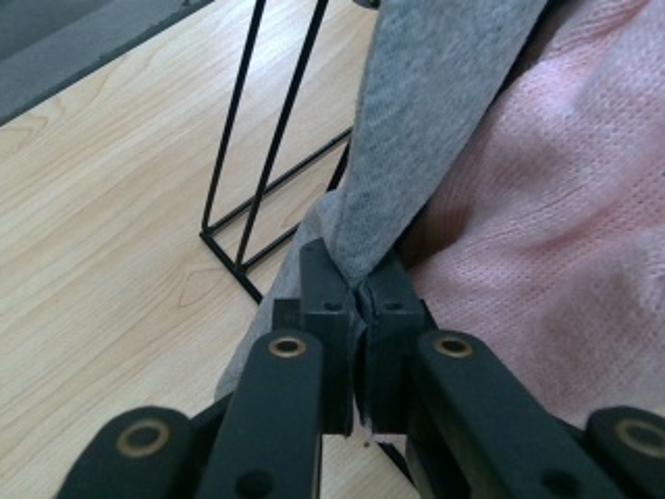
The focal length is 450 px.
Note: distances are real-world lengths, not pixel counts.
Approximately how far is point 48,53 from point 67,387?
1294mm

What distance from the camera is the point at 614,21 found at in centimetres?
8.8

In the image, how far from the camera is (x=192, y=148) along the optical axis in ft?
0.877

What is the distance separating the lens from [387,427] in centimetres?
8.1

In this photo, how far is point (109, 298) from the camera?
0.724ft

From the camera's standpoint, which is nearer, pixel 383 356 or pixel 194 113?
pixel 383 356

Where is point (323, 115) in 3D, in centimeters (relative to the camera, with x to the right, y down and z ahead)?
(-0.6, -8.4, 28.1)

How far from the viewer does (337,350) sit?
7.9cm

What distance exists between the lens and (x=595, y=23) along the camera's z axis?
0.294 feet

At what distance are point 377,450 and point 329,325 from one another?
0.442ft

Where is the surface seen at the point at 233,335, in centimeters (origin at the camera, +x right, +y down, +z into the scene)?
(-4.8, 4.1, 21.3)

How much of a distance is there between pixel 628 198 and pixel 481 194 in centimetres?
2.6

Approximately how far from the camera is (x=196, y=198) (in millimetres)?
250

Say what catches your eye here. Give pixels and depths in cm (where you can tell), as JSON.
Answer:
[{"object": "grey fabric", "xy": [437, 115], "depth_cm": 7.8}, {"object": "pink knit", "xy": [605, 240]}]

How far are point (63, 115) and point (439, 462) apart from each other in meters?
0.310

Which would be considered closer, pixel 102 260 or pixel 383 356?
pixel 383 356

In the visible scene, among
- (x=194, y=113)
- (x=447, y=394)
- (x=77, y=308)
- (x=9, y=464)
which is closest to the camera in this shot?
(x=447, y=394)

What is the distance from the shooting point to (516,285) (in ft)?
0.347
